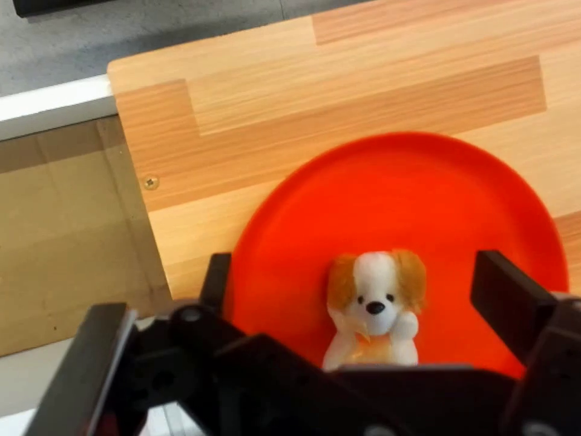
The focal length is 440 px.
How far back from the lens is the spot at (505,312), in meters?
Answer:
That's 0.141 m.
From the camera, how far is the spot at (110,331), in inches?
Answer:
The camera is 4.0 in from the spot at (110,331).
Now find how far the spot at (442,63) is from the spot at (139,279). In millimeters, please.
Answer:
Roughly 251 mm.
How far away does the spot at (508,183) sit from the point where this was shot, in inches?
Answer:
Its depth is about 9.2 in.
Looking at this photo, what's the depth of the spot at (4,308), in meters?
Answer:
Estimated at 0.321 m.
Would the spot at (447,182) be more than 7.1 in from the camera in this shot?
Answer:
Yes
